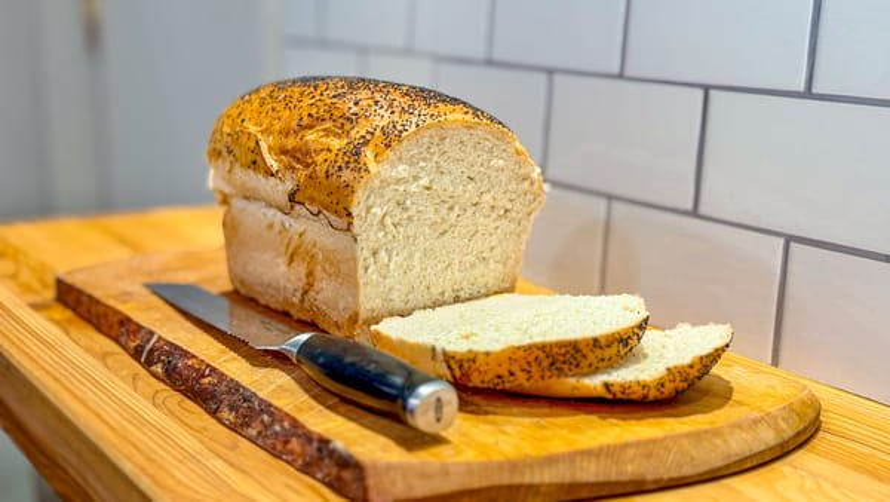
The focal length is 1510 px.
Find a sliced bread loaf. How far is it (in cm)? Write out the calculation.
Position in the image: (516, 336)
Edge pixels: (377, 345), (644, 330)
Span in the image = √((644 - 377)² + (345 - 330)²) = 267 px
Actual span ≈ 13.1 cm
Distance = focal length · actual span / span in the image = 1510 · 13.1 / 267 = 74.1 cm
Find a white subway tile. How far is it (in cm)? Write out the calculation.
Position in the image: (696, 272)
Edge pixels: (608, 232), (775, 309)
Span in the image = √((775 - 608)² + (309 - 232)²) = 184 px
Actual span ≈ 10.5 cm
Distance = focal length · actual span / span in the image = 1510 · 10.5 / 184 = 86.2 cm
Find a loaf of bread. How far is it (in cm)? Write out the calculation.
Position in the image: (370, 199)
Edge pixels: (212, 184), (533, 214)
Span in the image = √((533 - 212)² + (214 - 184)²) = 322 px
Actual span ≈ 17.7 cm
Distance = focal length · actual span / span in the image = 1510 · 17.7 / 322 = 83.0 cm
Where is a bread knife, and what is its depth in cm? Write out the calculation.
Position in the image: (327, 360)
Edge pixels: (149, 282), (454, 416)
Span in the image = √((454 - 149)² + (416 - 282)²) = 333 px
Actual span ≈ 15.7 cm
Distance = focal length · actual span / span in the image = 1510 · 15.7 / 333 = 71.2 cm
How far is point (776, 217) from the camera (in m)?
0.816
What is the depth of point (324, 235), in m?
0.827
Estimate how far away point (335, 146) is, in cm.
80.9
